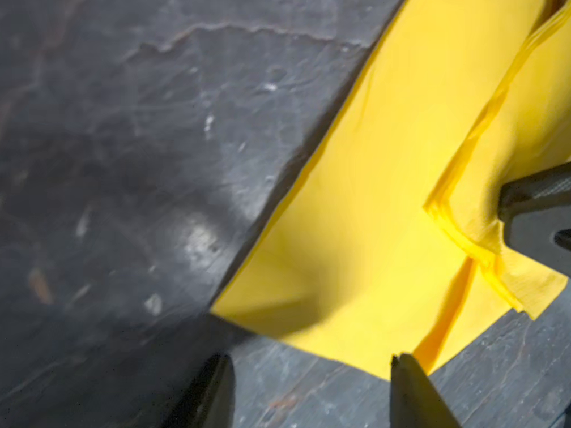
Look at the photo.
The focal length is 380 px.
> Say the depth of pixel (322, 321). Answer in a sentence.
The camera is 11.5 cm from pixel (322, 321).
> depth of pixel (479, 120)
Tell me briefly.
Close to 12.0 cm.
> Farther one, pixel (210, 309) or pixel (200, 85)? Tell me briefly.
Probably pixel (210, 309).
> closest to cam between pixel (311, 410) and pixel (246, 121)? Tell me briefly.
Closer: pixel (246, 121)
